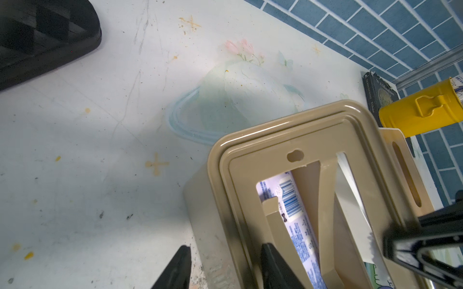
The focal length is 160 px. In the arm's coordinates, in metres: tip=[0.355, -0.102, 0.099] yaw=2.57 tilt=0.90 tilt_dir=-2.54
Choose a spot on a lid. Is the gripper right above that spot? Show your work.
Lid: at (335, 128)
Going straight down, the gripper lands at: (226, 246)
Offset right in the picture ≈ 0.071 m
Offset up in the picture ≈ 0.072 m
Picture right, in the arm's axes = (cos(yaw), sin(yaw)) = (cos(2.57), sin(2.57)) = (-0.841, 0.541)
Picture up, in the arm's axes = (-sin(yaw), cos(yaw)) = (-0.541, -0.841)
Move = offset right × picture right + offset up × picture up = 0.071 × (-0.841, 0.541) + 0.072 × (-0.541, -0.841) = (-0.099, -0.022) m
Target = tip + move = (0.355, -0.102) + (-0.099, -0.022) = (0.256, -0.124) m
Length of the move = √((-0.099)² + (-0.022)²) = 0.101 m
Lined up (within 0.02 m)? 0.101 ≥ 0.02, so no
